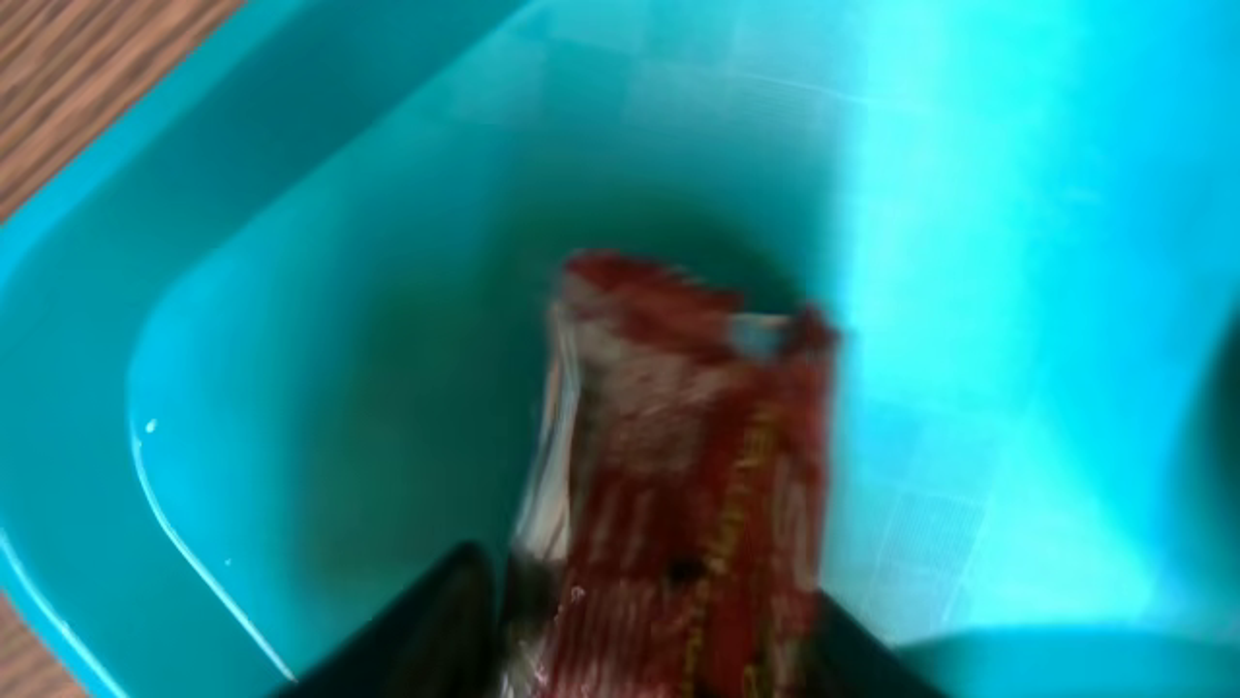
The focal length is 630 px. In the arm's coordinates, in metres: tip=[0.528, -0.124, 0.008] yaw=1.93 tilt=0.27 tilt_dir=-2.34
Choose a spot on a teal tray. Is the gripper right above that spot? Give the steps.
Teal tray: pixel (950, 165)
Spot straight below the gripper: (616, 573)
Error right in the image ≈ 0.044 m
Error up in the image ≈ 0.059 m
Image right, in the arm's axes = (cos(yaw), sin(yaw)) = (cos(1.93), sin(1.93)) = (-0.352, 0.936)
Image up, in the arm's axes = (-sin(yaw), cos(yaw)) = (-0.936, -0.352)
Move = error right · image right + error up · image up = 0.044 · (-0.352, 0.936) + 0.059 · (-0.936, -0.352) = (-0.071, 0.020) m
New position = tip + move = (0.528, -0.124) + (-0.071, 0.020) = (0.457, -0.104) m
Distance to move = √((-0.071)² + 0.020²) = 0.074 m
Lined up (within 0.02 m)? 0.074 ≥ 0.02, so no
